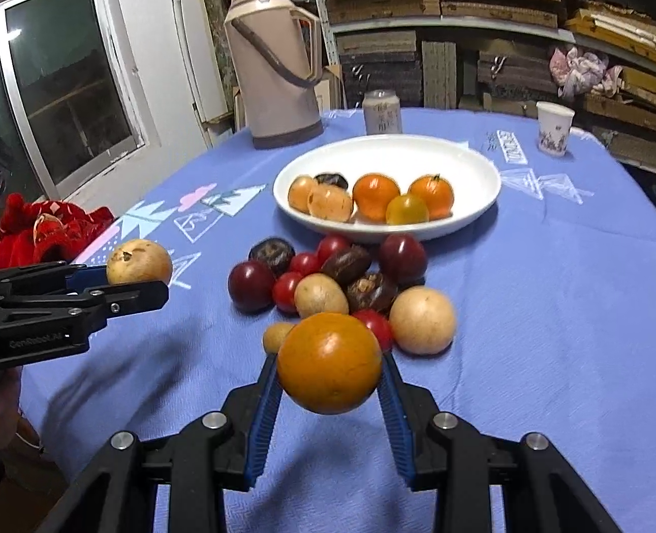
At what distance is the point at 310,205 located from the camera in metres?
0.296

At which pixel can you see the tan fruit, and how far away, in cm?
[139,261], 16.5 cm

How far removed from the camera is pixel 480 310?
0.209 m

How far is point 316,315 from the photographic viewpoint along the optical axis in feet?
0.377

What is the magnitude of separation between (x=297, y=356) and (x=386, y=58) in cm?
155.4

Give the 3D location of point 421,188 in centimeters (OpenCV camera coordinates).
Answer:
(8.8, -7.4, 28.1)

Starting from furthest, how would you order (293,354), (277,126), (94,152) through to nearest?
(94,152)
(277,126)
(293,354)

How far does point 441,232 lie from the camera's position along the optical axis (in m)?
0.253

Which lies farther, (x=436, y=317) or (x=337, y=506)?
(x=436, y=317)

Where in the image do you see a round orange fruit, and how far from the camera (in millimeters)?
(330, 362), 98 millimeters

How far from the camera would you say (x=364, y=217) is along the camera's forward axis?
1.027ft

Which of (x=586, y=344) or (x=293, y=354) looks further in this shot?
(x=586, y=344)

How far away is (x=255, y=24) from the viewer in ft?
1.450

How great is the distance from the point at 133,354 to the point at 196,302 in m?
0.078

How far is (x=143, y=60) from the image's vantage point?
3.498 ft

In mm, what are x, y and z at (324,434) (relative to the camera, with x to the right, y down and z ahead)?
(-2, 95, 159)

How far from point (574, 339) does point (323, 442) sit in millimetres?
188

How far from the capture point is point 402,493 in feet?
0.406

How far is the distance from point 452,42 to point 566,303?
1.418 metres
